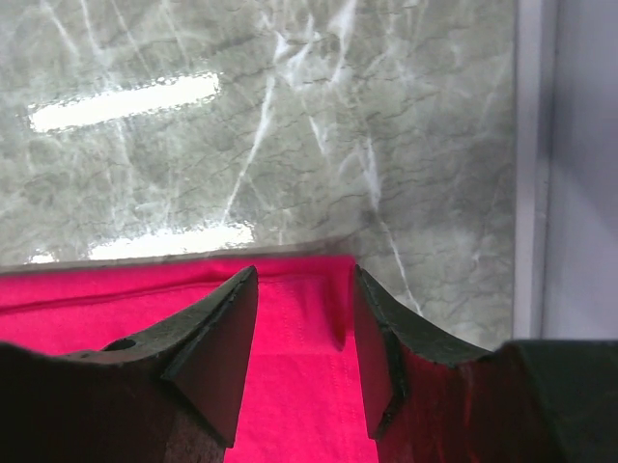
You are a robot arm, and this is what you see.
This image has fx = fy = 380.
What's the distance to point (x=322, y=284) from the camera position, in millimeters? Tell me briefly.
Point (x=322, y=284) has a depth from the camera of 166 mm.
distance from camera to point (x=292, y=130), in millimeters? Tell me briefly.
The range from the camera to point (x=292, y=130) is 159 mm.
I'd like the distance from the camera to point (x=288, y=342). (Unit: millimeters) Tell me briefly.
The depth of point (x=288, y=342) is 177 mm.
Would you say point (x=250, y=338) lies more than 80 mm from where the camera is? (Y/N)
Y.
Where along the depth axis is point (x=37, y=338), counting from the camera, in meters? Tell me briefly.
The range from the camera to point (x=37, y=338) is 0.196 m.
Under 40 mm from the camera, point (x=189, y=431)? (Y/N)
N.
